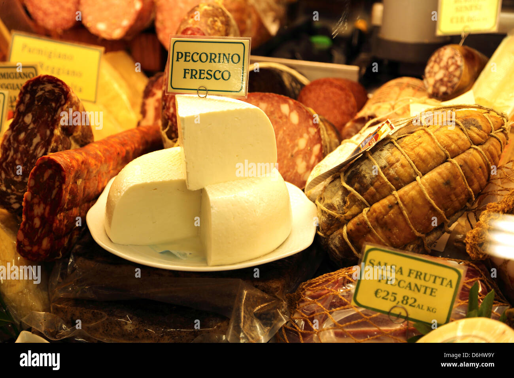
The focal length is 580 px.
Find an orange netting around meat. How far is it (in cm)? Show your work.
Pixel: (359, 323)
Opposite edges: (277, 333), (503, 296)
Size in the image = √((503 − 277)² + (333 − 296)²) = 229 px
Physical size ≈ 22.1 cm
Distance from the camera = focal length × physical size ÷ size in the image = 580 × 22.1 ÷ 229 = 56.0 cm
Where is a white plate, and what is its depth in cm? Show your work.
Pixel: (192, 246)
Opposite edges: (99, 245), (314, 233)
Size in the image = √((314 − 99)² + (245 − 233)²) = 215 px
Physical size ≈ 23.1 cm
Distance from the camera = focal length × physical size ÷ size in the image = 580 × 23.1 ÷ 215 = 62.3 cm
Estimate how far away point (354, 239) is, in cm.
62.1
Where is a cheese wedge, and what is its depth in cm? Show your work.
Pixel: (222, 139)
Opposite edges: (178, 128), (276, 152)
Size in the image = √((276 − 178)² + (152 − 128)²) = 101 px
Physical size ≈ 10.4 cm
Distance from the camera = focal length × physical size ÷ size in the image = 580 × 10.4 ÷ 101 = 59.7 cm
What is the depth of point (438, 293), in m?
0.499
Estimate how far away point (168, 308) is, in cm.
61.6
